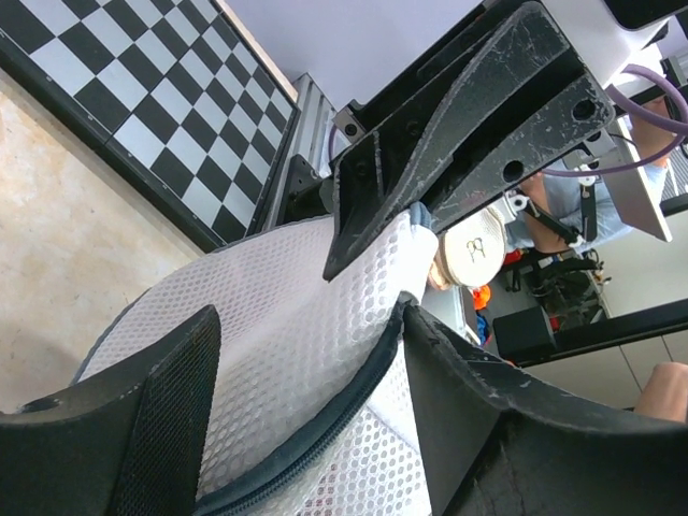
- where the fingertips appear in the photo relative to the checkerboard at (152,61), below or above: Below
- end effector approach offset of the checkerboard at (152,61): 32.6 cm
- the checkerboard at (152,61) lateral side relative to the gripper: Left
